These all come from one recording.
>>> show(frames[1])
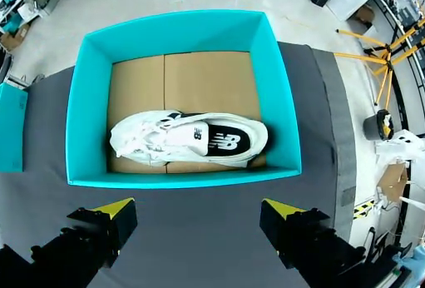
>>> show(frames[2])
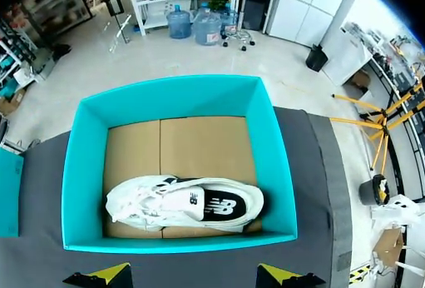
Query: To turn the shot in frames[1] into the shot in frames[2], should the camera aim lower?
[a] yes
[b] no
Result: [b] no
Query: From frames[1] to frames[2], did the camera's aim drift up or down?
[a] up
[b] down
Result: [a] up
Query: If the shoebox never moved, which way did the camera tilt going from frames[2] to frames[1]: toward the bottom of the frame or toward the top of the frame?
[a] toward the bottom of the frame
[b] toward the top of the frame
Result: [a] toward the bottom of the frame
